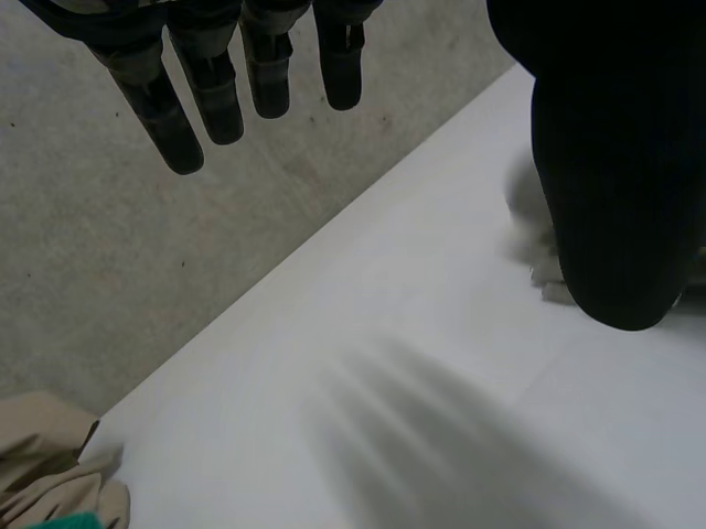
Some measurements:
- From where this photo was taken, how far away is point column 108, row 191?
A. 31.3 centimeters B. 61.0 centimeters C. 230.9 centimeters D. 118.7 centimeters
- B
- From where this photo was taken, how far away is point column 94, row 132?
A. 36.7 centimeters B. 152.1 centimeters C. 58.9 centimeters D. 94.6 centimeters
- C
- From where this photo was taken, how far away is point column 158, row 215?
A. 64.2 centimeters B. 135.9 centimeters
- A
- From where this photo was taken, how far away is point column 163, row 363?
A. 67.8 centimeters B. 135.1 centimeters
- A
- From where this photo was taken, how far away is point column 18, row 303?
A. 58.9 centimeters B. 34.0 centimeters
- A
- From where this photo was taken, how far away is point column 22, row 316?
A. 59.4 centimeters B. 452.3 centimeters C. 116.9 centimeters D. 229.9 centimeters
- A
